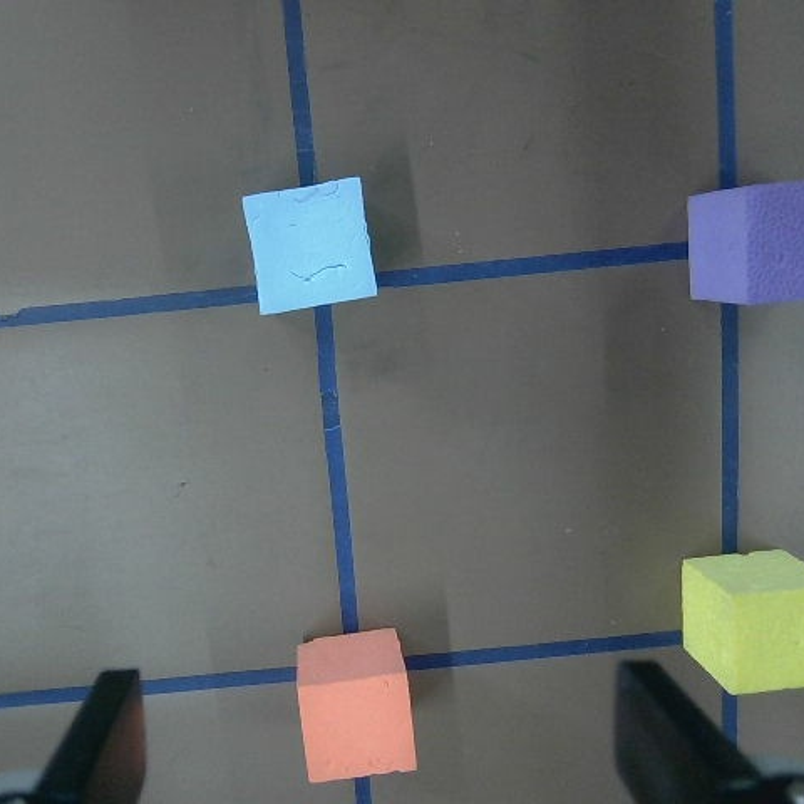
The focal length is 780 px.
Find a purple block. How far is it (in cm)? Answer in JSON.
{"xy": [766, 242], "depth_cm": 38.5}
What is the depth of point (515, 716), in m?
0.496
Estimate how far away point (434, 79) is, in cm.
43.3
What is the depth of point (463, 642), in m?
0.487
